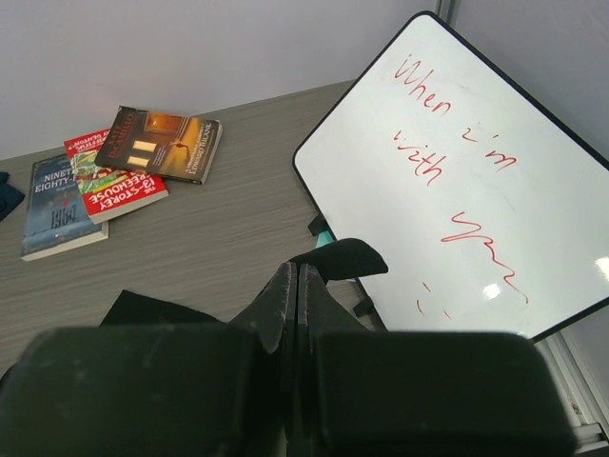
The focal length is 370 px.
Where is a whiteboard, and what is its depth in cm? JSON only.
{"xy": [436, 162], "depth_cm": 45.6}
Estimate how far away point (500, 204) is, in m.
0.40
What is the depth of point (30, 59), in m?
0.59
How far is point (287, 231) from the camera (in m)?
0.59
